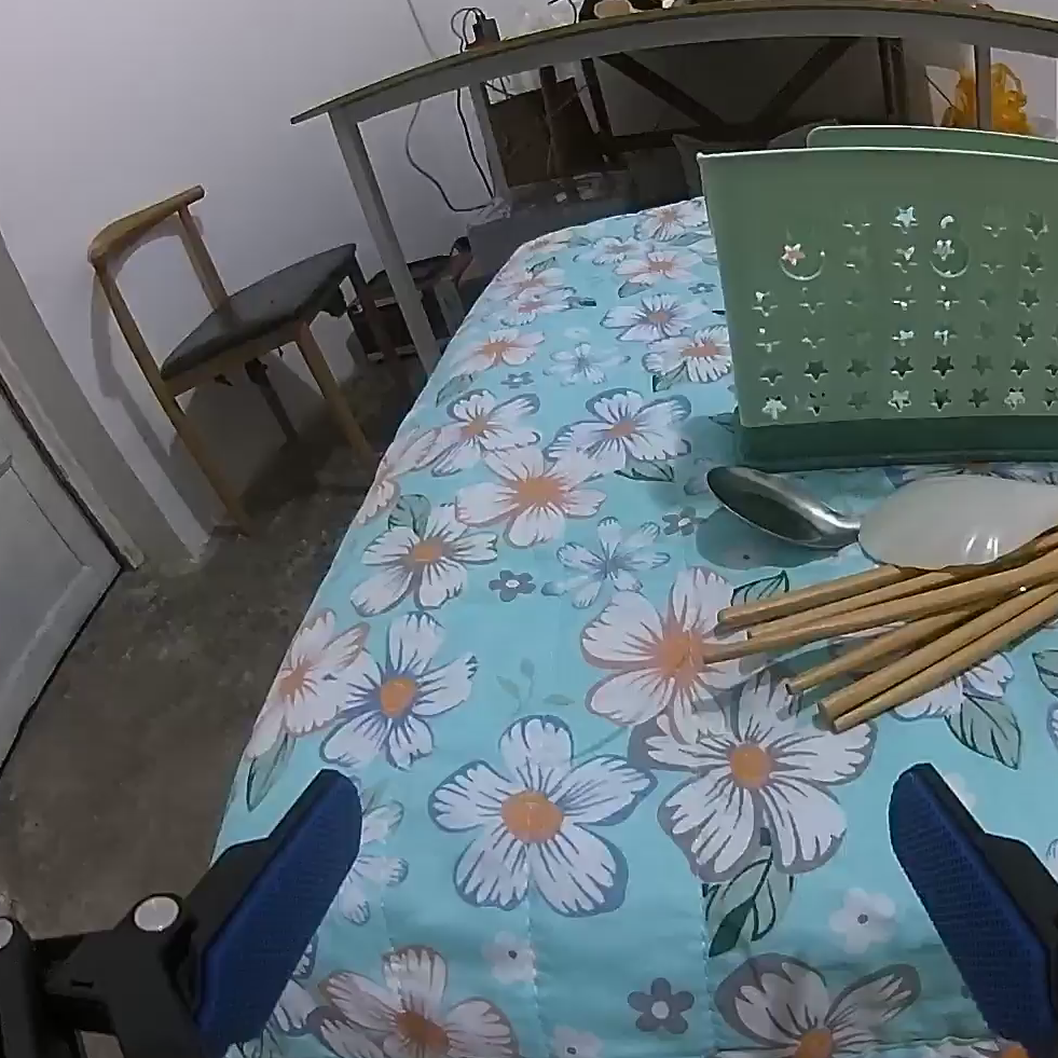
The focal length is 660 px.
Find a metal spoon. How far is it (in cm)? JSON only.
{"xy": [780, 507], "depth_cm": 25.3}
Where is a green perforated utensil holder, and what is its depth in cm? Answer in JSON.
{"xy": [920, 324], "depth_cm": 23.6}
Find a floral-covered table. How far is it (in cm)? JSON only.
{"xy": [580, 728], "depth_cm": 21.9}
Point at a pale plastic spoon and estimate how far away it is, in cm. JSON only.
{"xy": [958, 523], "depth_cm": 22.9}
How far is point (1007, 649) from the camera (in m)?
0.20
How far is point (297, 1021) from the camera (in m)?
0.18
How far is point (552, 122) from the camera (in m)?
1.38
